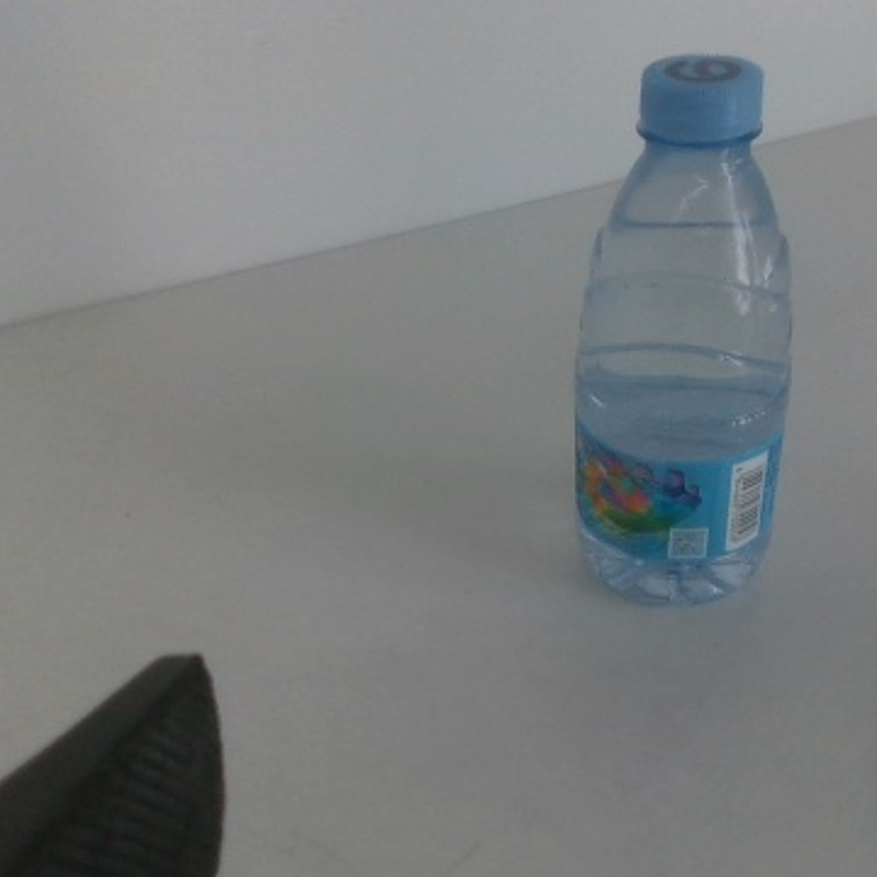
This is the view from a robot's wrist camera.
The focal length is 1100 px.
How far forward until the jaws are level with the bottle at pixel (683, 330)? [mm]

201

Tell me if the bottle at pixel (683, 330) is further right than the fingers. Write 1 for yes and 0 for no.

1

